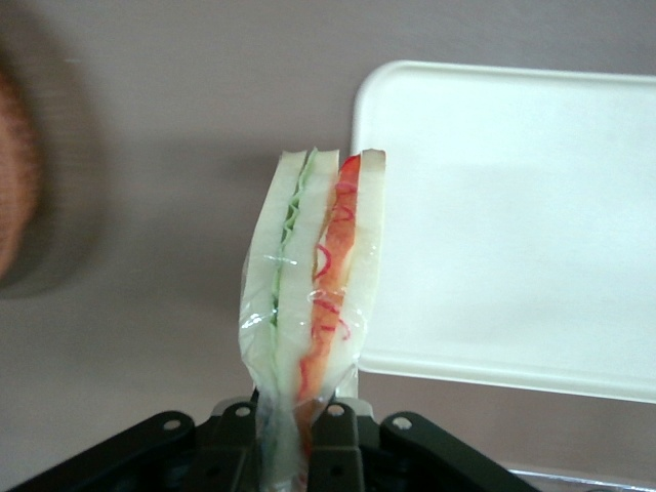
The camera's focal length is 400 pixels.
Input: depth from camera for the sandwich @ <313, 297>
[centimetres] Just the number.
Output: 14.4
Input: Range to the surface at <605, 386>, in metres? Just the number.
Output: 0.369
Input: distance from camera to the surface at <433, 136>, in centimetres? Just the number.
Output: 30.3
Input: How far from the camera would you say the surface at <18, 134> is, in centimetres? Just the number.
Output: 30.9
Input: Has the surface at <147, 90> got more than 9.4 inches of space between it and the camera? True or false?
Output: True
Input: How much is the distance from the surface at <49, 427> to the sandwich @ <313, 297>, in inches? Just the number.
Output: 19.3
